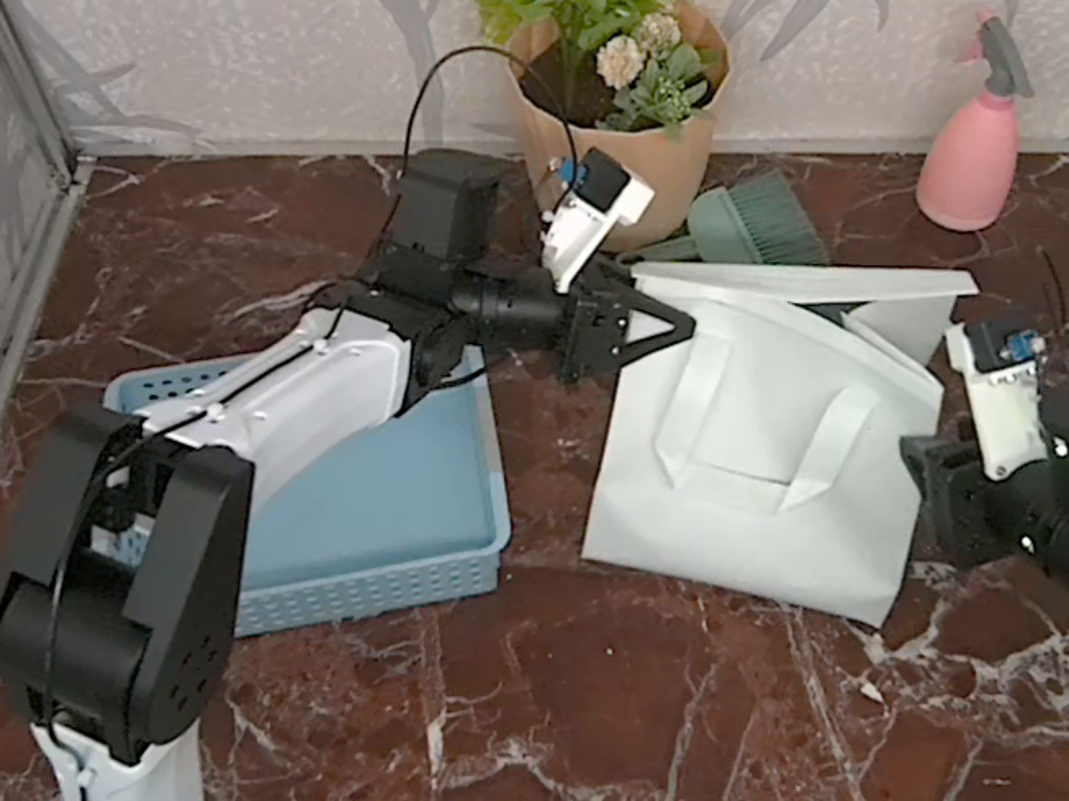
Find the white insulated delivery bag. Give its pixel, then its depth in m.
(760, 448), 0.867 m
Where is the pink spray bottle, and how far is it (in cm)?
(968, 182), 114.6 cm
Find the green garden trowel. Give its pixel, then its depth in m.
(762, 218), 1.160 m
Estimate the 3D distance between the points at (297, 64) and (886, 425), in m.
0.700
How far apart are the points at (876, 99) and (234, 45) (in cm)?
64.7
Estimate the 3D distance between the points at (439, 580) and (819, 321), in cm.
34.3
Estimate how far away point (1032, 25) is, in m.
1.173
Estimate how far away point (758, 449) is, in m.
0.867
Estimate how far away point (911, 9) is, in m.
1.156
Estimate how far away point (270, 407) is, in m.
0.583
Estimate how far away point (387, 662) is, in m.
0.898
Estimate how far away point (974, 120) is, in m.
1.094
